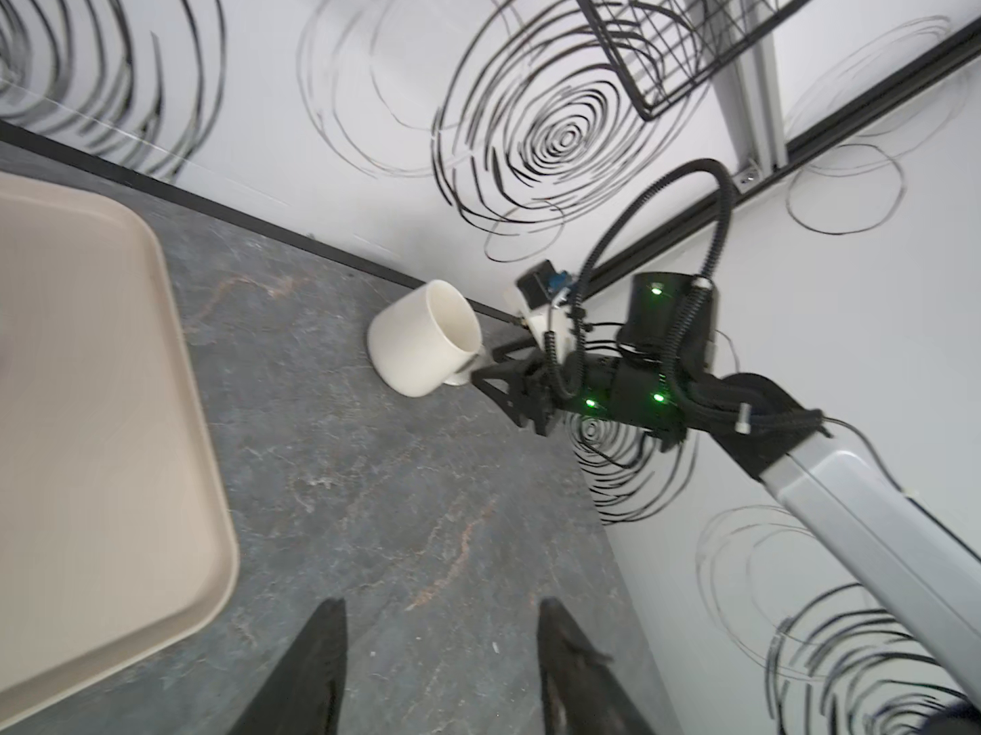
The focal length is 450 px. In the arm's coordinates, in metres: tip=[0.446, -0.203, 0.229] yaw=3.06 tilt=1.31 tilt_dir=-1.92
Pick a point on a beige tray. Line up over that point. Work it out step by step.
Beige tray: at (78, 438)
Where the gripper would land: (93, 723)
Error right in the image ≈ -0.060 m
Error up in the image ≈ 0.113 m
Image right, in the arm's axes = (cos(yaw), sin(yaw)) = (cos(3.06), sin(3.06)) = (-0.997, 0.082)
Image up, in the arm's axes = (-sin(yaw), cos(yaw)) = (-0.082, -0.997)
Move = error right × image right + error up × image up = -0.060 × (-0.997, 0.082) + 0.113 × (-0.082, -0.997) = (0.051, -0.118) m
Target = tip + move = (0.446, -0.203) + (0.051, -0.118) = (0.497, -0.321) m
Length of the move = √(0.051² + (-0.118)²) = 0.129 m
Lined up to begin with (within 0.02 m)? 0.129 ≥ 0.02, so no
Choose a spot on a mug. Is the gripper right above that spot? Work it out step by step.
Mug: at (423, 347)
Where the gripper would land: (93, 723)
Error right in the image ≈ 0.136 m
Error up in the image ≈ 0.267 m
Image right, in the arm's axes = (cos(yaw), sin(yaw)) = (cos(3.06), sin(3.06)) = (-0.997, 0.082)
Image up, in the arm's axes = (-sin(yaw), cos(yaw)) = (-0.082, -0.997)
Move = error right × image right + error up × image up = 0.136 × (-0.997, 0.082) + 0.267 × (-0.082, -0.997) = (-0.157, -0.255) m
Target = tip + move = (0.446, -0.203) + (-0.157, -0.255) = (0.289, -0.458) m
Length of the move = √((-0.157)² + (-0.255)²) = 0.299 m
Lined up (within 0.02 m)? 0.299 ≥ 0.02, so no
